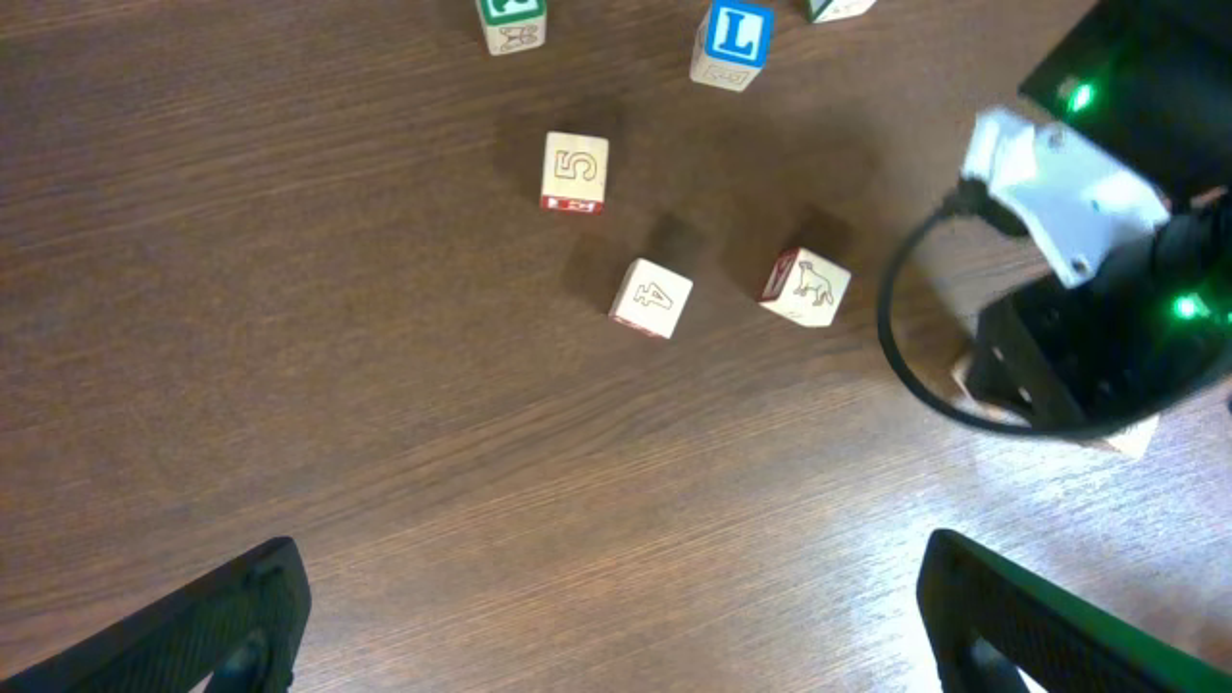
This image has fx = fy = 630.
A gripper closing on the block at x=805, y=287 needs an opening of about 3.7 centimetres.
